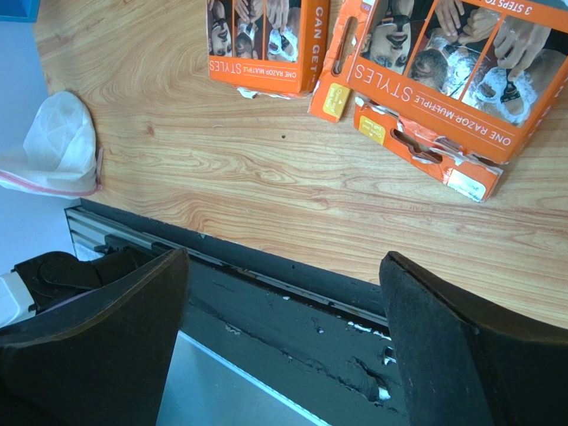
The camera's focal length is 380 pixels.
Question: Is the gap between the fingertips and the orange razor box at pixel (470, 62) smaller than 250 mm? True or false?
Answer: True.

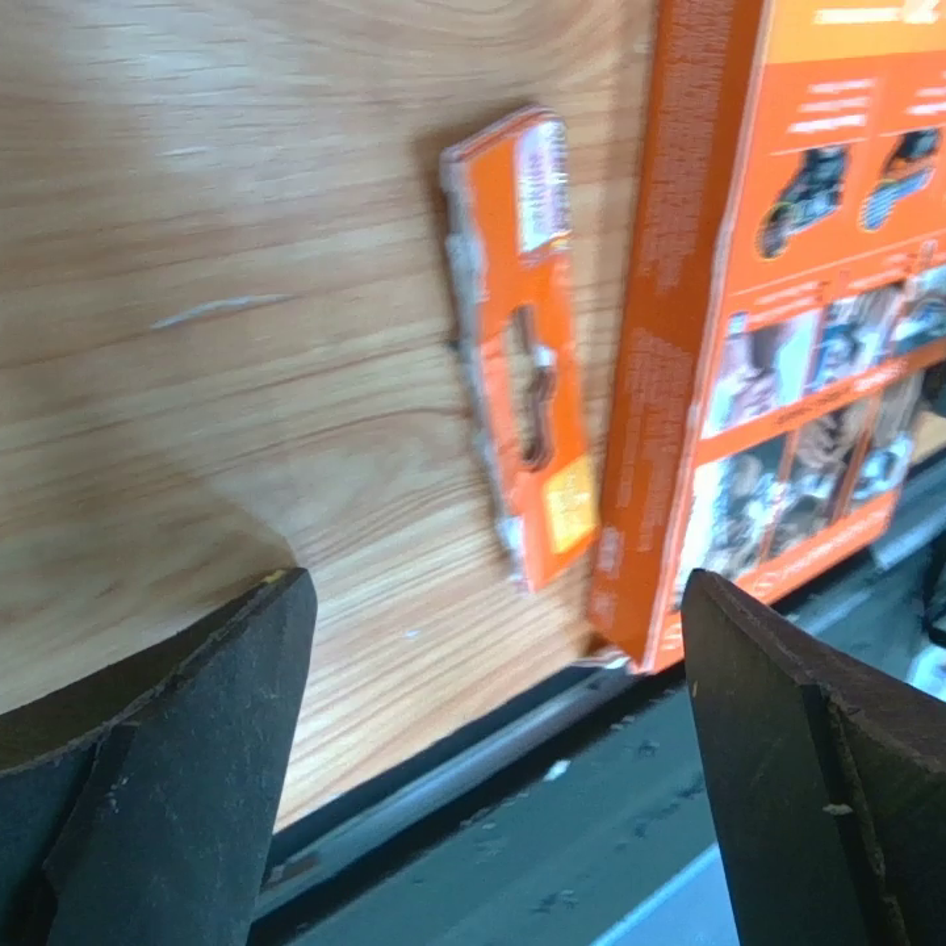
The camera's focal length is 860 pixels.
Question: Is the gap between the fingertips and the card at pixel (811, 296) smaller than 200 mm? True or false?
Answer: True.

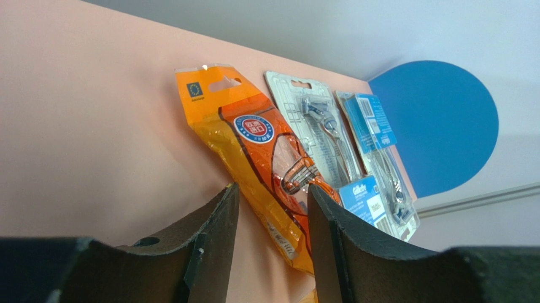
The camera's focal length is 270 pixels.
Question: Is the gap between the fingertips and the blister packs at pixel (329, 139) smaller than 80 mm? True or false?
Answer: False.

